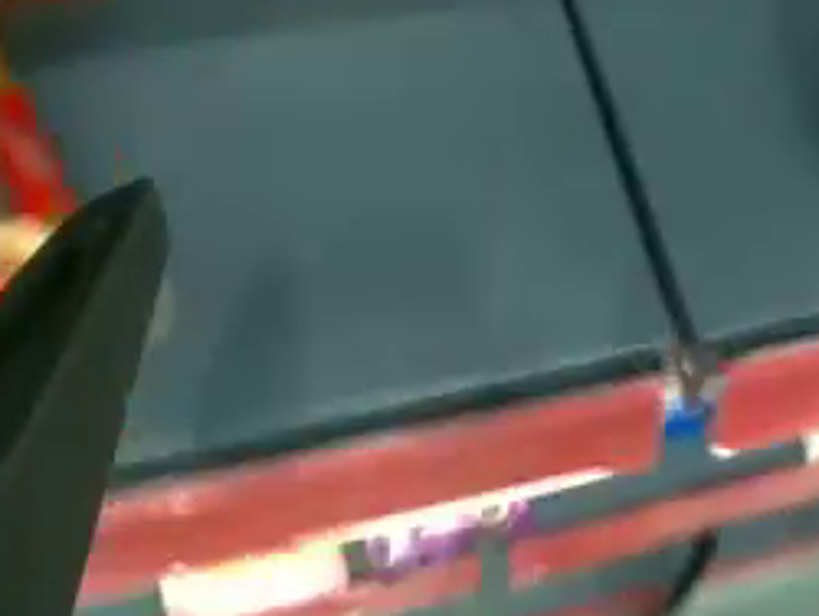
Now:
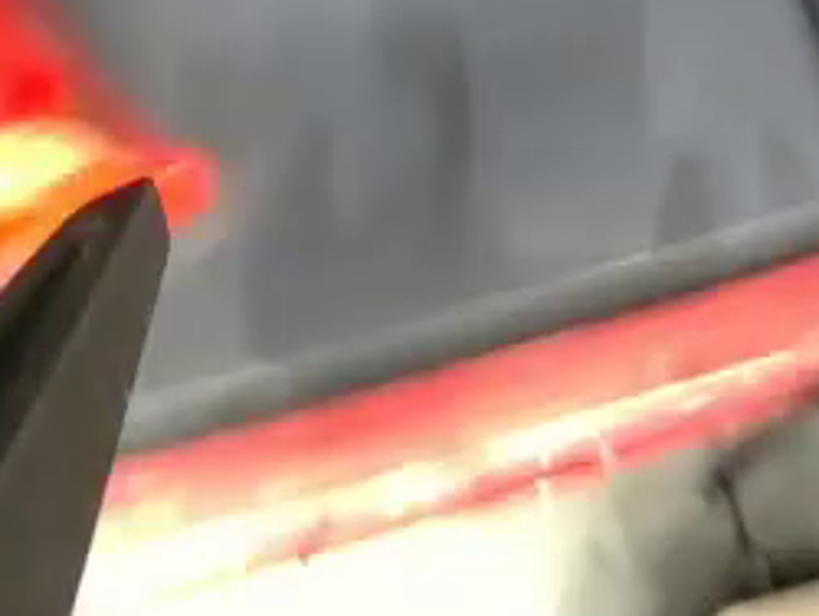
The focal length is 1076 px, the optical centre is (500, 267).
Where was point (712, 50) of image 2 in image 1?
[564, 228]
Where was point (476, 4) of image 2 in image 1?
[377, 176]
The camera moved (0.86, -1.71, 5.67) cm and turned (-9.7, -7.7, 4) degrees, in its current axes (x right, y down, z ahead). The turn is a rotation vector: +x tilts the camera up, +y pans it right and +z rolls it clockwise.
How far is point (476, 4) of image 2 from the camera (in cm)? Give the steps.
Same point in image 1: (377, 176)
Lens distortion: small
Corrected for the turn = (377, 176) rotated by (9.7, 7.7, -4) degrees = (508, -7)
Disparity in x = 508 − 476 = 32 px
Pixels from centre = 508 − 500 = 8 px
Depth = (focal length × move right − pixels from centre × move ahead) / disparity = (1076 × 0.86 − 8 × 5.67) / 32 = (925.36 − 45.36) / 32 = 880 / 32 = 27.5 cm
